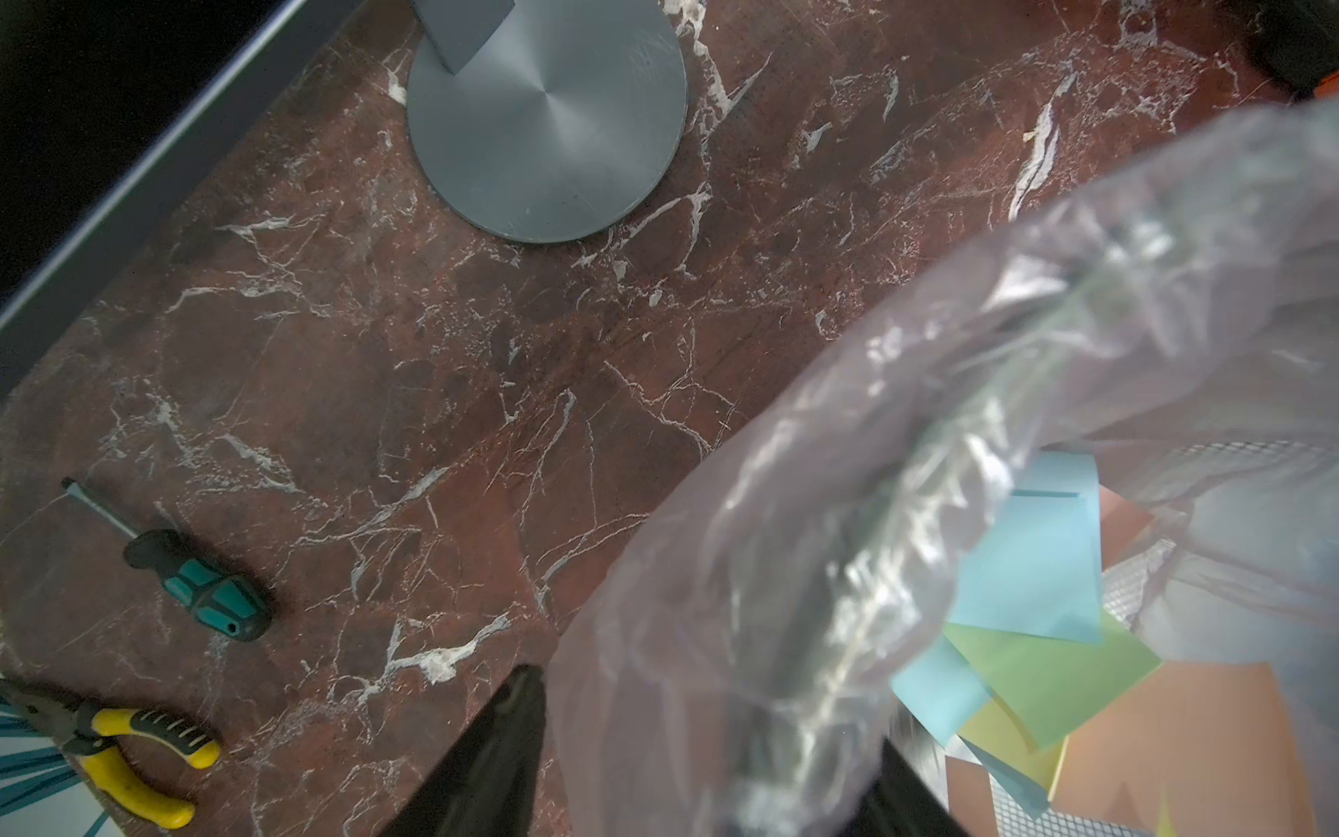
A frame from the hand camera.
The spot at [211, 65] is 19.0 centimetres above the work surface.
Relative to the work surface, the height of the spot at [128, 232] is 17.8 centimetres.
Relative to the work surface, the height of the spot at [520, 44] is 1.6 centimetres.
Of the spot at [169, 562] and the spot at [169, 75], the spot at [169, 562] is lower.
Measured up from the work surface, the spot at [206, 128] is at 18.2 centimetres.
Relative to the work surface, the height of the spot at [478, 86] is 1.5 centimetres.
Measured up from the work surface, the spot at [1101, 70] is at 0.0 centimetres.
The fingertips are 22.5 centimetres off the work surface.
